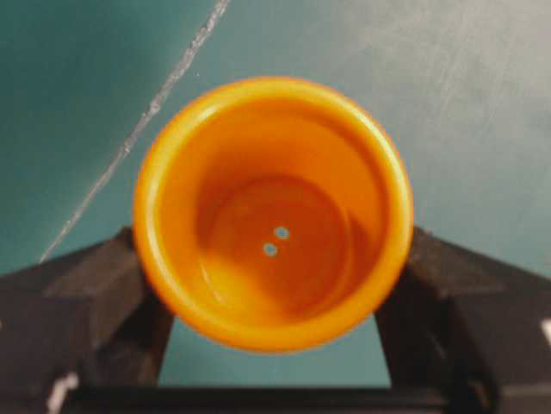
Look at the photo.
Operator: I'm trying to figure out how much farther back the spot at [277, 32] is than the orange cup at [273, 212]. Any idea (meters)? Leave out the unit.
Robot: 0.137
Operator: I need the actual distance from the spot at [277, 32] to the orange cup at [273, 212], not the on-screen one. In meters, please. Leave out the unit.
Robot: 0.166
Operator: dist the spot at [223, 231] to the spot at [244, 14] (meters)? Leave out the unit.
Robot: 0.178
Operator: Is the spot at [244, 14] at less than 0.6 metres from the camera? Write 1 for yes and 0 for no.
Robot: 1
Operator: Which one is closer to the lens, the spot at [34, 204] or the spot at [215, 318], in this image?
Robot: spot at [215, 318]
Operator: Range to the spot at [362, 359] (meters)? Leave out the unit.
Robot: 0.274
